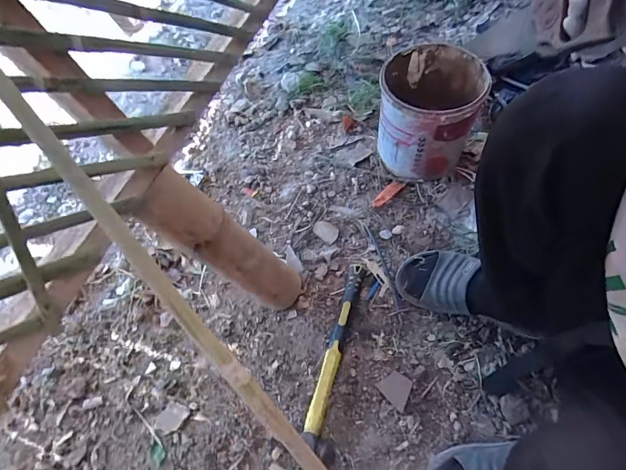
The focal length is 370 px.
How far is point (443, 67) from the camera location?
2.410 ft

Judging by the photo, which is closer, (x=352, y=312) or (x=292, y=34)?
(x=352, y=312)

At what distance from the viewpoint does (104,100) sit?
37.9 centimetres

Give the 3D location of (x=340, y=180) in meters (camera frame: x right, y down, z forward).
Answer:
(0.059, -0.117, 0.794)

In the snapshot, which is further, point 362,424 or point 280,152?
point 280,152

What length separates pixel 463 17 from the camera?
104.3 cm

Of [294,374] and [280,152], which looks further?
[280,152]

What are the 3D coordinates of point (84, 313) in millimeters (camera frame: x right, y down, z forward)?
(-430, 147, 700)

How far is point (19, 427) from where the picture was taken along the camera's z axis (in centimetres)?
60.5

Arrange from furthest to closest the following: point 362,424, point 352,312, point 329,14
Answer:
point 329,14
point 352,312
point 362,424

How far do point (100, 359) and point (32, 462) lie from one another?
16.7cm

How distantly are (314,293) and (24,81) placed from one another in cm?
50.4

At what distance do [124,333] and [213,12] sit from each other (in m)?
0.55

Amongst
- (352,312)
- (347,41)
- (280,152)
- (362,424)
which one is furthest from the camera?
(347,41)

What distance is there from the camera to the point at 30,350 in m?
0.34

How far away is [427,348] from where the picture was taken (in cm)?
62.0

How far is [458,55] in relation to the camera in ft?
2.33

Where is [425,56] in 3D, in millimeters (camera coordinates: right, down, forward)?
(216, -342, 714)

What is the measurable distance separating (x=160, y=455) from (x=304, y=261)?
389 mm

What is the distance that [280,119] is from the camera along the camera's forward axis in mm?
892

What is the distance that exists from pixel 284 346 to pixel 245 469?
186 millimetres

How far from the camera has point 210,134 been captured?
0.89 meters

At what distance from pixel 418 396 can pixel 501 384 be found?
0.13 m
